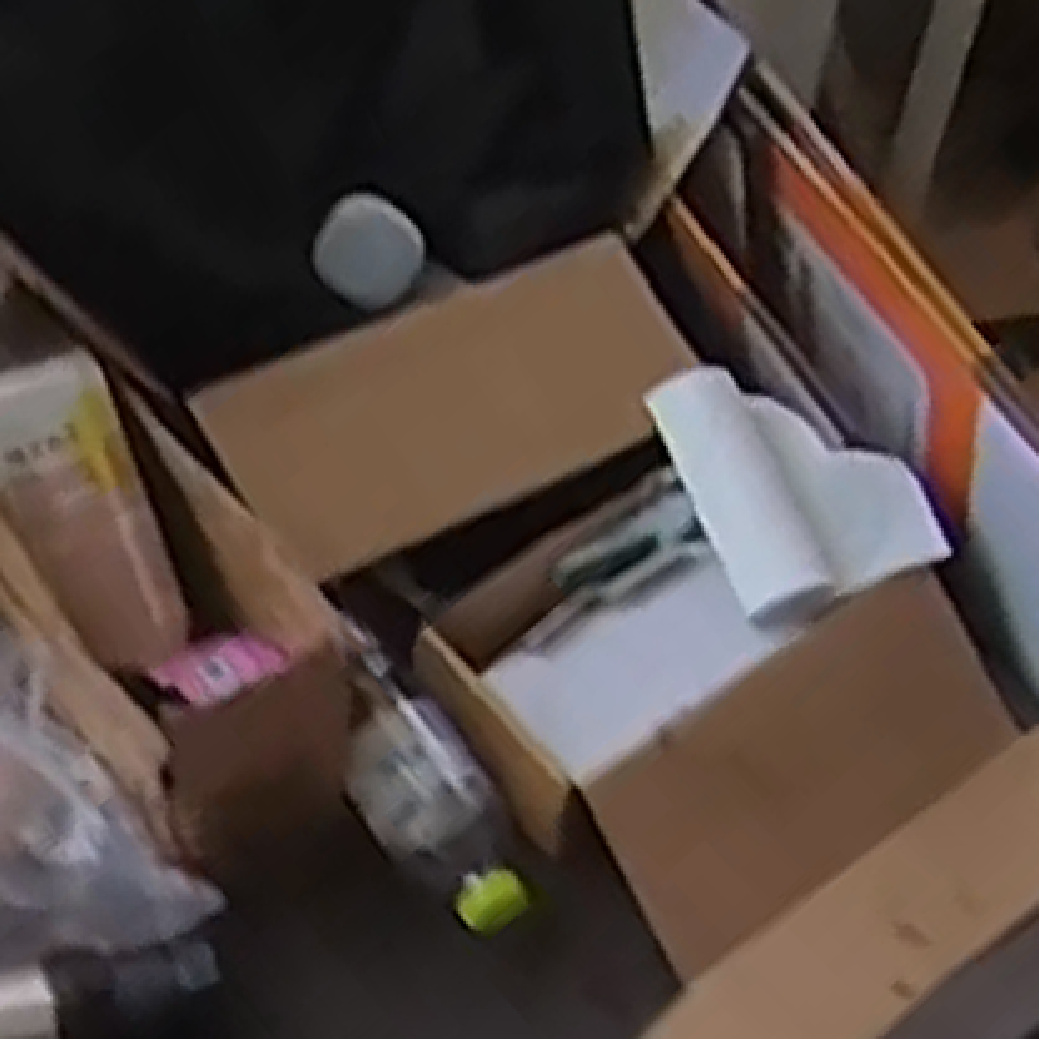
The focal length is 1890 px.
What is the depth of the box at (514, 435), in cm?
99.1
